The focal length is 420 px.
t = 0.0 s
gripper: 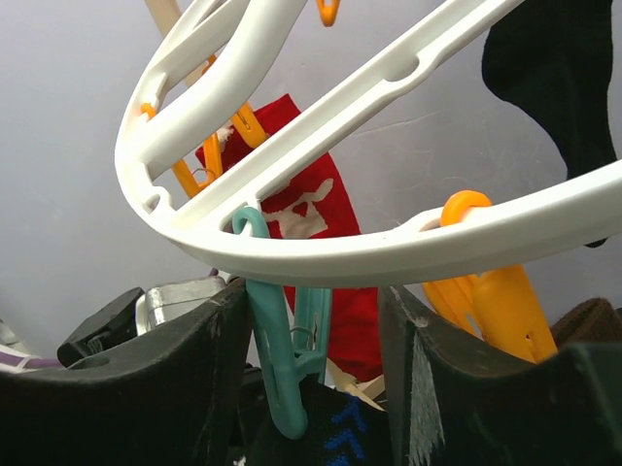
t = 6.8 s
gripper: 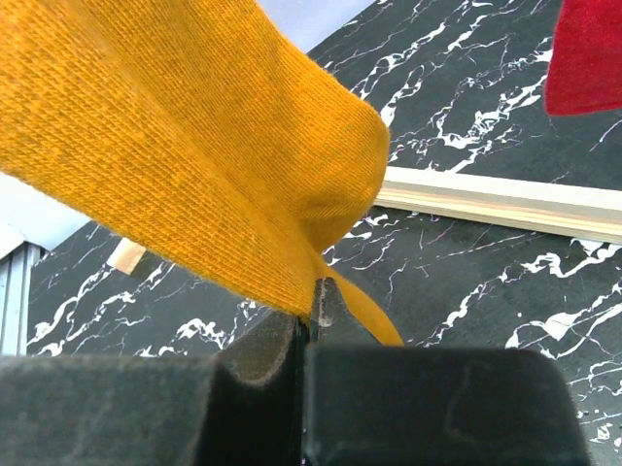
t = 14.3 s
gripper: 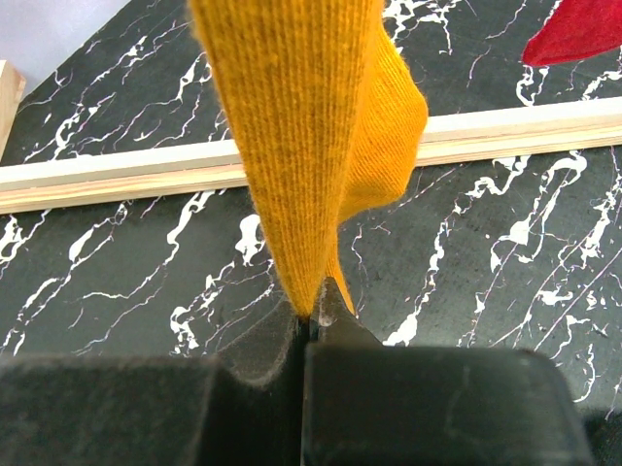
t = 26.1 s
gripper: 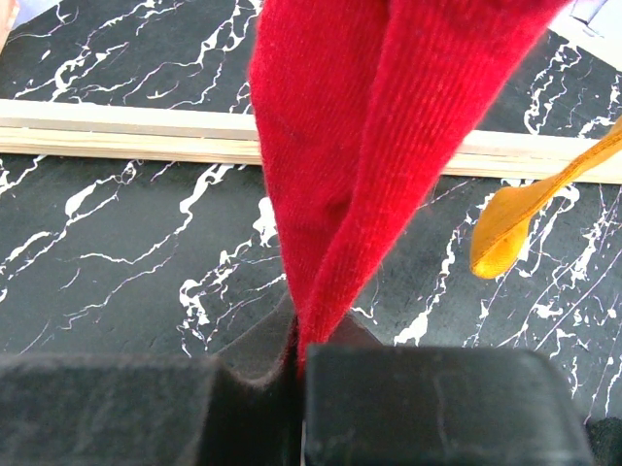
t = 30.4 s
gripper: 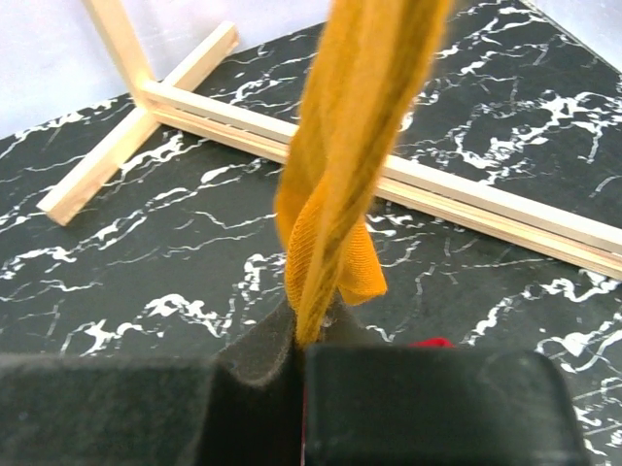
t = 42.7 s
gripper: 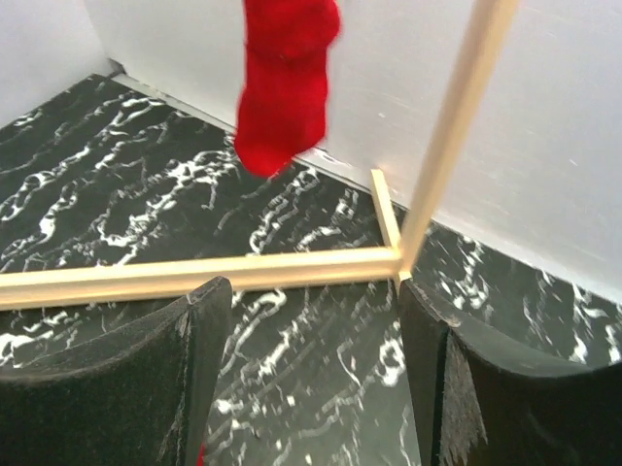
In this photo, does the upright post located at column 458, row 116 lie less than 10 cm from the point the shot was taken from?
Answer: No.
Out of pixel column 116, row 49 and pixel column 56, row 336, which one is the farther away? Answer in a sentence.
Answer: My answer is pixel column 116, row 49.
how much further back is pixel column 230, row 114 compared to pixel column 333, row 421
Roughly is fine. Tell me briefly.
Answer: 23 cm.
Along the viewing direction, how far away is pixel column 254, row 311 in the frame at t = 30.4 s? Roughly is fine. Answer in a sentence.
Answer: It's about 32 cm away.
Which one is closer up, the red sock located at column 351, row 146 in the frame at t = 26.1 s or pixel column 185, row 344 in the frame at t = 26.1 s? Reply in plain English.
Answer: The red sock located at column 351, row 146 in the frame at t = 26.1 s.
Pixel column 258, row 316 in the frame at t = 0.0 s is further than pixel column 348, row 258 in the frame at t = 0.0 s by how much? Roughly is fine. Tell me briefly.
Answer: Roughly 2 cm farther from the camera.
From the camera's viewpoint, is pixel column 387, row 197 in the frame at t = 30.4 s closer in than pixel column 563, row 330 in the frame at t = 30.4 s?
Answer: No.
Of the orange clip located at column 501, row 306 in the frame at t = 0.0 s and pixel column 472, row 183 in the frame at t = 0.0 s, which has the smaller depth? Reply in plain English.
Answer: Closer: the orange clip located at column 501, row 306 in the frame at t = 0.0 s
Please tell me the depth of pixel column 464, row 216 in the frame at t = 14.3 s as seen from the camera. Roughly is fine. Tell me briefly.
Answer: 30 cm or so.
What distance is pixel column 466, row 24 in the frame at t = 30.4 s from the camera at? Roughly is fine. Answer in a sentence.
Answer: I'd estimate 48 cm.
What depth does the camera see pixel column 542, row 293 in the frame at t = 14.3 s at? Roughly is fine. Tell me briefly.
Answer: Roughly 27 cm.
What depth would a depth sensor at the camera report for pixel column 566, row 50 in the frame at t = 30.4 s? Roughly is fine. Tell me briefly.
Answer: 44 cm, roughly.
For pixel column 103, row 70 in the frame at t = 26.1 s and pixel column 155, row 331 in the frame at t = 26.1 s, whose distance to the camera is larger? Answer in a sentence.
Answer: I think pixel column 103, row 70 in the frame at t = 26.1 s.
